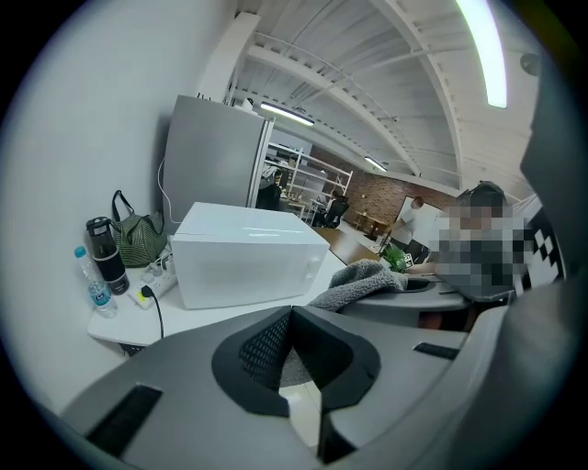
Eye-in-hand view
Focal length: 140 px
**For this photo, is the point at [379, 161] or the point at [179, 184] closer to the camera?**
The point at [179, 184].

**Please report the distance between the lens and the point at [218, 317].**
0.34 metres.

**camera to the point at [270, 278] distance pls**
0.40 metres.

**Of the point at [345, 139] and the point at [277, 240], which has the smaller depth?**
The point at [277, 240].

